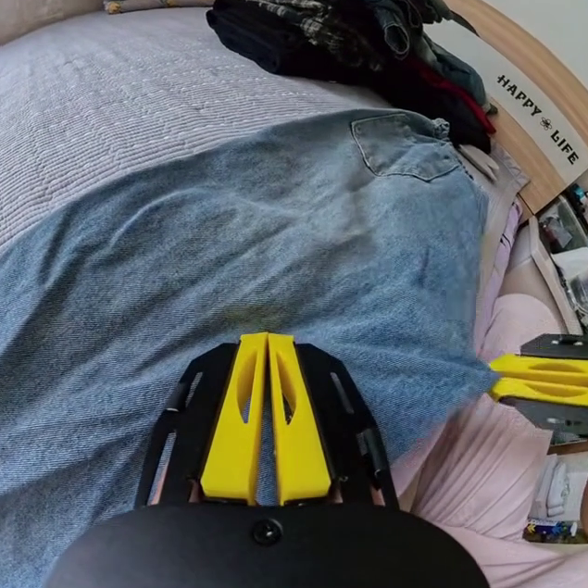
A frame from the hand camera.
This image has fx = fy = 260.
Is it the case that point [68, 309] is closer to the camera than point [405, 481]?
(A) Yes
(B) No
(A) Yes
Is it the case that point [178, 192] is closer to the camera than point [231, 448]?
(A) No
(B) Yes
(A) No
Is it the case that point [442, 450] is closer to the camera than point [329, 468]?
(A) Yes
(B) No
(B) No
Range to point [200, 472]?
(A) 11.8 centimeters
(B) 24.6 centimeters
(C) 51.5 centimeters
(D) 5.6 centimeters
(D) 5.6 centimeters
